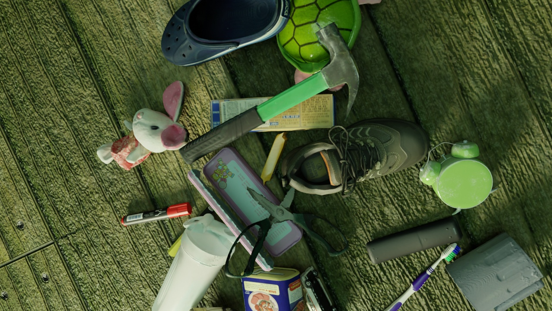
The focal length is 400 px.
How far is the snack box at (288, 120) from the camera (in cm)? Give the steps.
Endpoints: (209, 118), (334, 112)
True span: about 20.9 cm
Span in the image = sqrt((334 - 209)^2 + (118 - 112)^2) = 125 px
Distance from the camera = focal length * true span / span in the image = 400 * 20.9 / 125 = 66.9 cm
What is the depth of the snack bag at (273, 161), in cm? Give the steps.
Endpoints: (284, 132), (263, 183)
True span: about 9.6 cm
Span in the image = sqrt((284 - 263)^2 + (183 - 132)^2) = 55 px
Distance from the camera = focal length * true span / span in the image = 400 * 9.6 / 55 = 69.8 cm
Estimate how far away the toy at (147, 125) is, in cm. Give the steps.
Endpoints: (97, 155), (183, 86)
True span: about 19.5 cm
Span in the image = sqrt((183 - 97)^2 + (155 - 86)^2) = 110 px
Distance from the camera = focal length * true span / span in the image = 400 * 19.5 / 110 = 70.9 cm
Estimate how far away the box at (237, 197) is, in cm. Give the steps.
Endpoints: (210, 159), (285, 252)
True span: about 20.3 cm
Span in the image = sqrt((285 - 210)^2 + (252 - 159)^2) = 119 px
Distance from the camera = focal length * true span / span in the image = 400 * 20.3 / 119 = 68.2 cm
